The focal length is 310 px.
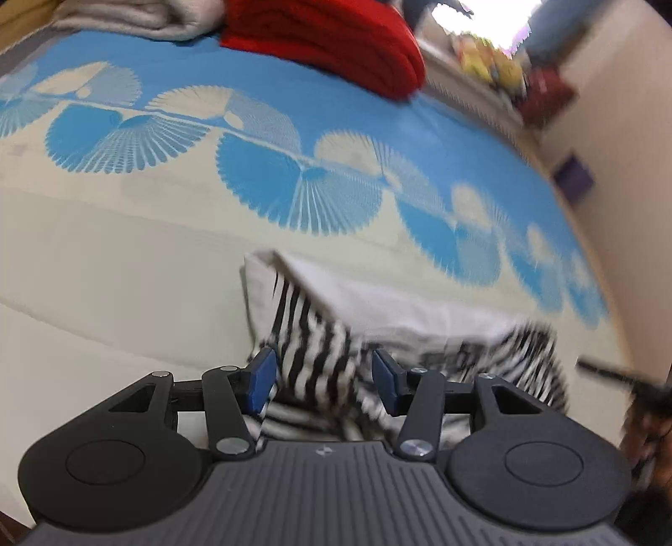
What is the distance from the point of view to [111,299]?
0.252 metres

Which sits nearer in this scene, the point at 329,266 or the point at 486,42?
the point at 329,266

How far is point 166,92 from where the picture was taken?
1.455 feet

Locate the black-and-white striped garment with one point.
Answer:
(318, 357)

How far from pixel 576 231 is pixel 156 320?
1360mm

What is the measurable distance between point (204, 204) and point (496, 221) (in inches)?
24.70

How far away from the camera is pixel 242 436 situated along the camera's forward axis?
6.3 centimetres

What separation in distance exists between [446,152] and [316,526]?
2.808 ft

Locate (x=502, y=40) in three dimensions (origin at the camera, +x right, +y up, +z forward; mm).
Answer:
(1123, 1559, 1348)

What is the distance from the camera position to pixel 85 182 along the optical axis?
11.57 inches

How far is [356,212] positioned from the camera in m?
0.461

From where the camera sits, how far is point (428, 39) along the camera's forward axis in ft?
3.804

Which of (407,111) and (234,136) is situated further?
(407,111)

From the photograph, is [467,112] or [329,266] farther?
[467,112]

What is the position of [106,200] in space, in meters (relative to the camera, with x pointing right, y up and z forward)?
(-0.268, 0.095, 0.298)

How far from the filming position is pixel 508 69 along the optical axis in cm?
107.5

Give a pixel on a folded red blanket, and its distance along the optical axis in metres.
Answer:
(328, 38), 0.599 metres

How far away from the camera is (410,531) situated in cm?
3.8

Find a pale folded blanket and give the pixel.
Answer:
(139, 21)

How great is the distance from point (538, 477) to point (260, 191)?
0.416 m
